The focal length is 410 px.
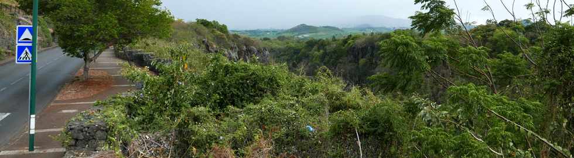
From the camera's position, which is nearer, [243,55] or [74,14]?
[74,14]

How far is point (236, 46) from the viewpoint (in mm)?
51750

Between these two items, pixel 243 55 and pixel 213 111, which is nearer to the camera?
pixel 213 111

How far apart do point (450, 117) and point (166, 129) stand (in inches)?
192

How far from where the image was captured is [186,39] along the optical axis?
3388 centimetres

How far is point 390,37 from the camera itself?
293 inches

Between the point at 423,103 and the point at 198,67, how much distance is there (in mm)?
9213

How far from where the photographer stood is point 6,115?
12.1 m

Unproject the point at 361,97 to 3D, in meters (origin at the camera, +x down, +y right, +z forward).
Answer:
(0.50, 2.04, 11.11)

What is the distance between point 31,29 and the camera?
820cm

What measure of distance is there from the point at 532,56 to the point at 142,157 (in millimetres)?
7432

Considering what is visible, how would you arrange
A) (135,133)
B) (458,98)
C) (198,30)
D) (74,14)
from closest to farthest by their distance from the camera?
(458,98), (135,133), (74,14), (198,30)

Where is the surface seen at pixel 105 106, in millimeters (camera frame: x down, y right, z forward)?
(553, -3653, 8164)

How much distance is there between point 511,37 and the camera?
8984 mm

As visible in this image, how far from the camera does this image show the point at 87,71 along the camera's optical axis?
17891 mm

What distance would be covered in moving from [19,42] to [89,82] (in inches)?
390

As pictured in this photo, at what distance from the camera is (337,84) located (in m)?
12.1

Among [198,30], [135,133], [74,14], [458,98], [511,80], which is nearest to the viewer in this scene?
[458,98]

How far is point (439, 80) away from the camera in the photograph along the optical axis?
849 cm

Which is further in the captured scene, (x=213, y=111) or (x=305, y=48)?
(x=305, y=48)

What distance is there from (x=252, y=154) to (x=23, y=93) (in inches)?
512

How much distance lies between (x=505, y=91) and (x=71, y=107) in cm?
1237

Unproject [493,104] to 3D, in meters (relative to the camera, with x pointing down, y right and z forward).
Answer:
(0.31, 2.52, 4.96)
